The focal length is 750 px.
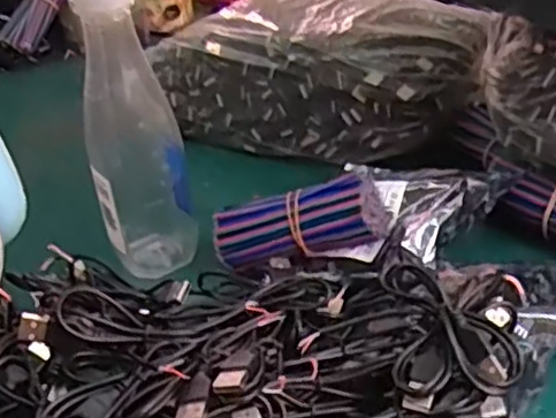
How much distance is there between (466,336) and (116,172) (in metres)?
0.23

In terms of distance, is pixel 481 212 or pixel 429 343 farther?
pixel 481 212

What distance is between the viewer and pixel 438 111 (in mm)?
562

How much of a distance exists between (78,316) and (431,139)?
1.022 ft

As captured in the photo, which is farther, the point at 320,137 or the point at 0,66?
the point at 0,66

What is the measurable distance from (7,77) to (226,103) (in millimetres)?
340

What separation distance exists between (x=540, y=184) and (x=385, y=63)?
150mm

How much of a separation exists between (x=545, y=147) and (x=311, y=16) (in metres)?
0.23

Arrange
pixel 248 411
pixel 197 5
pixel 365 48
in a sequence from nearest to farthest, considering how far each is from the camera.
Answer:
pixel 248 411 < pixel 365 48 < pixel 197 5

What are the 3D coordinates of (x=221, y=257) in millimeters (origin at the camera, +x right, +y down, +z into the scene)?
(-35, 30, 475)

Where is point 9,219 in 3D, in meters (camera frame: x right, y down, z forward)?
(-0.132, 0.005, 0.369)

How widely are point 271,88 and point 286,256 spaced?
0.18 m

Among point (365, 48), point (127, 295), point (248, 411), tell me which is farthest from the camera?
point (365, 48)

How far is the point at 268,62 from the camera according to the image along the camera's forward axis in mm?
592

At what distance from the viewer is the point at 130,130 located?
456 millimetres

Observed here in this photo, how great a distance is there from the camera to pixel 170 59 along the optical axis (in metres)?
0.64

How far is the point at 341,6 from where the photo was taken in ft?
2.07

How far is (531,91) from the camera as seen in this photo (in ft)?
1.50

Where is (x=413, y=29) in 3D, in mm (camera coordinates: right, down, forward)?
(106, -141, 591)

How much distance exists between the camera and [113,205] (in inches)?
18.39

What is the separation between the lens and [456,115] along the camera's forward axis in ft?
1.86

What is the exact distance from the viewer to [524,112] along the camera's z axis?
1.524 feet

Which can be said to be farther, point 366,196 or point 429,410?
point 366,196
